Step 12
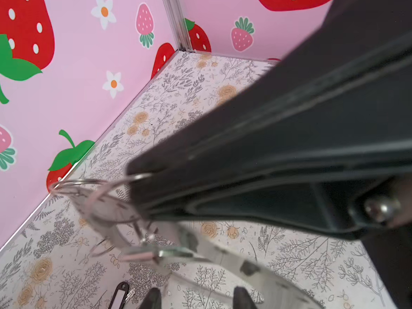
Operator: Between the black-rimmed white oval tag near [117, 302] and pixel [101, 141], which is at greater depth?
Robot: Pixel [101, 141] is the more distant one.
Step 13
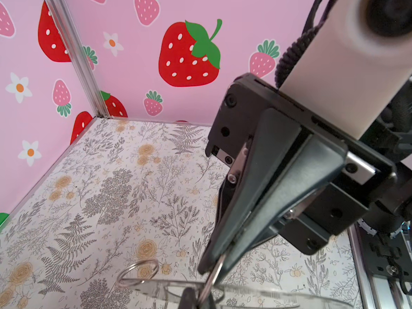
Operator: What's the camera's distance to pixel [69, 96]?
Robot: 0.708 metres, roughly.
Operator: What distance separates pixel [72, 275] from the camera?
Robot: Close to 0.419 metres.
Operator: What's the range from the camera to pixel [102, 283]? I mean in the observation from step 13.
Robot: The depth is 0.405 metres.
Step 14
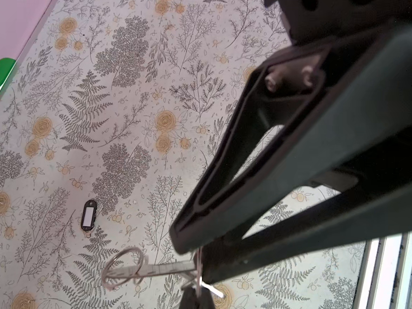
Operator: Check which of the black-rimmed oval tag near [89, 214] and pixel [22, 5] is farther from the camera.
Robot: Pixel [22, 5] is deeper.
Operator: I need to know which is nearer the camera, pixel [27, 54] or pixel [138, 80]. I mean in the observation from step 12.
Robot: Pixel [27, 54], I think.
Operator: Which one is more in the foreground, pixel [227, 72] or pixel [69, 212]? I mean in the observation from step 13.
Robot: Pixel [69, 212] sits closer.
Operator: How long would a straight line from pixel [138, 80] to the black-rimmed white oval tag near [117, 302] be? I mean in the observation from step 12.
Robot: About 0.522 metres.
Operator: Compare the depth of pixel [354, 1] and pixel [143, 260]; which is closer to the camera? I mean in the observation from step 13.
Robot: Pixel [354, 1] sits closer.
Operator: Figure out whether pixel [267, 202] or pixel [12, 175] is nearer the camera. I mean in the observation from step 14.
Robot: Looks like pixel [267, 202].
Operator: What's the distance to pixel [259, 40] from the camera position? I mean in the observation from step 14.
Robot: 0.469 metres.
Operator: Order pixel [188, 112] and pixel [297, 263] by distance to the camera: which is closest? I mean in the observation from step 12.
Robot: That's pixel [297, 263].
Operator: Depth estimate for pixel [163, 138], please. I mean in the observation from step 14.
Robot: Close to 0.424 metres.
